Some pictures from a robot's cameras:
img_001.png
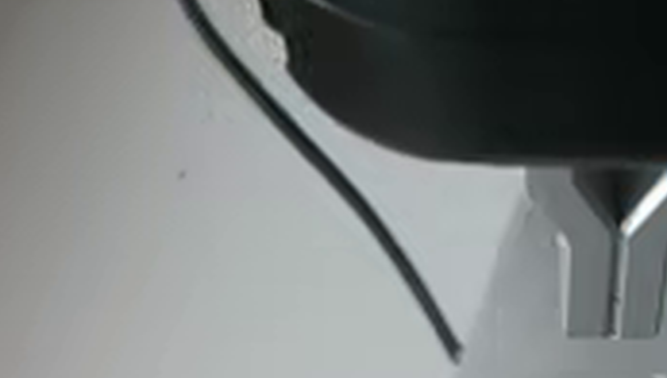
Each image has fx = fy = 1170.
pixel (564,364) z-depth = 0.236 metres.
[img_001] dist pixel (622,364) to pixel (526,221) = 0.046 metres.
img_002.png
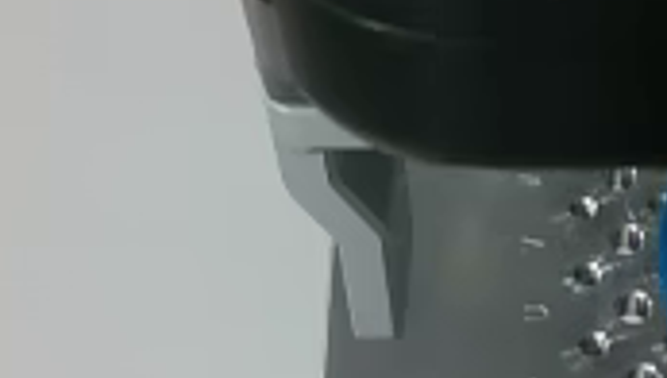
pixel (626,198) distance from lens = 0.286 metres.
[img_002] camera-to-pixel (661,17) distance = 0.080 metres.
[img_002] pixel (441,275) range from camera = 0.280 metres.
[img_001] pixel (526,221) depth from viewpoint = 0.263 metres.
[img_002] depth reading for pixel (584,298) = 0.269 metres.
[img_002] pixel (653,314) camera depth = 0.264 metres.
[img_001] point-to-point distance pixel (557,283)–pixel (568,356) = 0.018 metres.
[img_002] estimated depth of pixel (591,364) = 0.258 metres.
